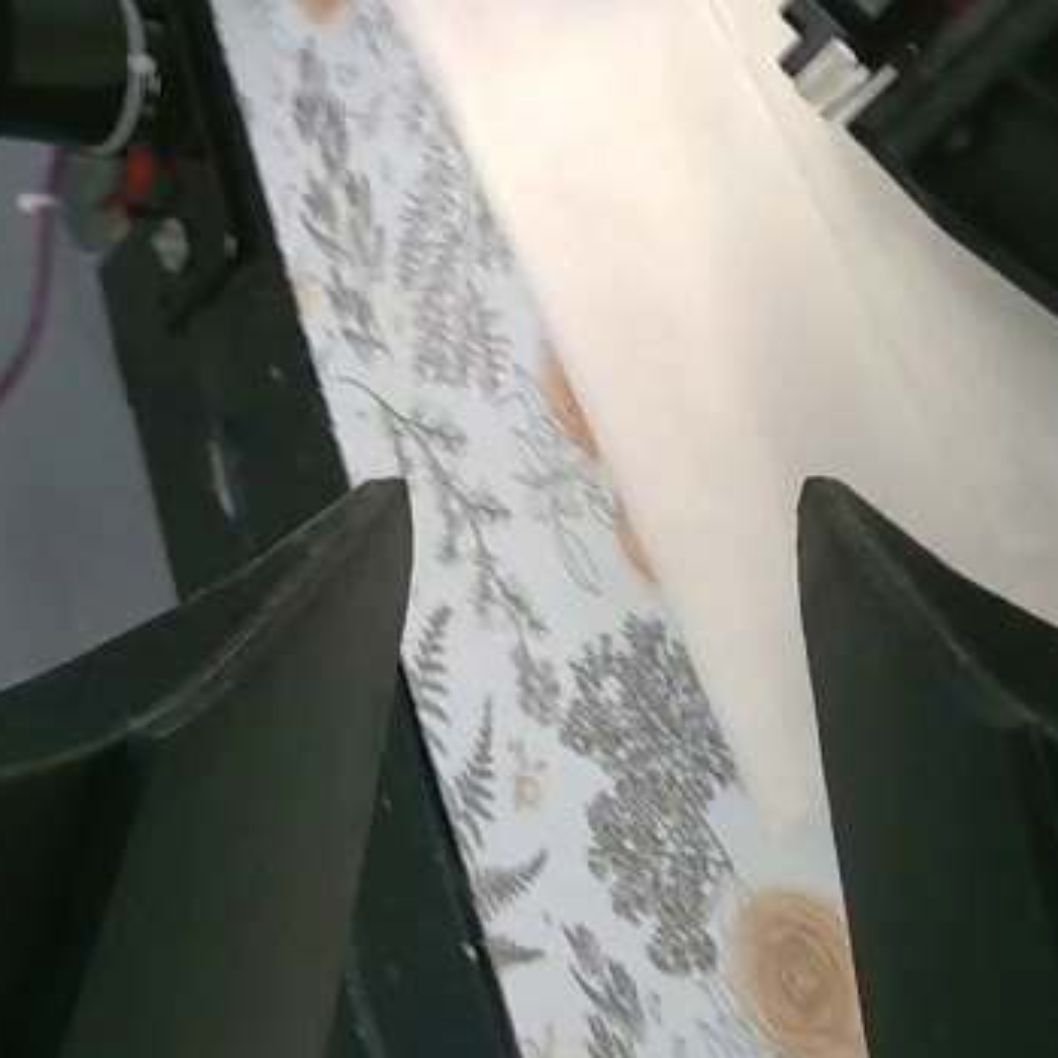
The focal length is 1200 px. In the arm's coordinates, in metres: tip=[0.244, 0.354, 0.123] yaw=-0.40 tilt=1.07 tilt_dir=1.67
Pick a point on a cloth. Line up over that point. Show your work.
Cloth: pixel (765, 316)
Where the gripper would land: (984, 455)
Offset right in the image ≈ -0.051 m
Offset up in the image ≈ 0.028 m
Image right, in the arm's axes = (cos(yaw), sin(yaw)) = (cos(-0.40), sin(-0.40)) = (0.921, -0.389)
Image up, in the arm's axes = (-sin(yaw), cos(yaw)) = (0.389, 0.921)
Move = offset right × image right + offset up × image up = -0.051 × (0.921, -0.389) + 0.028 × (0.389, 0.921) = (-0.036, 0.046) m
Target = tip + move = (0.244, 0.354) + (-0.036, 0.046) = (0.208, 0.400) m
Length of the move = √((-0.036)² + 0.046²) = 0.058 m
Lined up already (within 0.02 m)? 0.058 ≥ 0.02, so no
